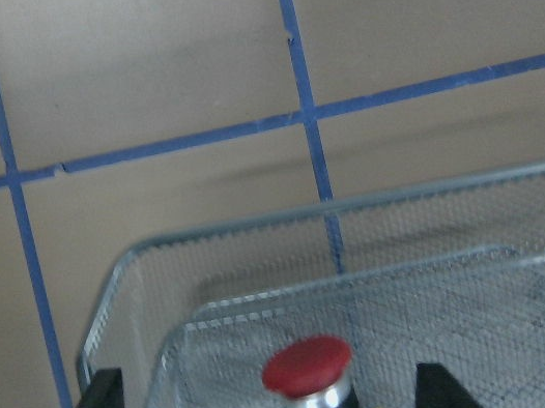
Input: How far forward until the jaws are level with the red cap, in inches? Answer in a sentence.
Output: To be level with the red cap, the gripper must still advance 2.2 in.
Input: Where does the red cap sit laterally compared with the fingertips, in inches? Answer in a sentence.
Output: To line the gripper up with the red cap, it needs to move 1.0 in to the right.
